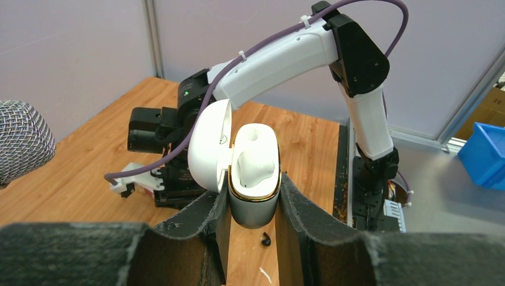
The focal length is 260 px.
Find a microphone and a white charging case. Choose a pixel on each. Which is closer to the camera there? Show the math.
Microphone: pixel (27, 138), depth ≈ 13.9 cm
White charging case: pixel (249, 158), depth ≈ 10.7 cm
Comparison: 10.7 < 13.9
Closer: white charging case
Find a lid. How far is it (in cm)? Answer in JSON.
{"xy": [209, 151], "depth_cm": 9.9}
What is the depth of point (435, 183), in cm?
69.0
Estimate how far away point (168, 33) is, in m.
0.89
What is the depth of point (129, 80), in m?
0.86
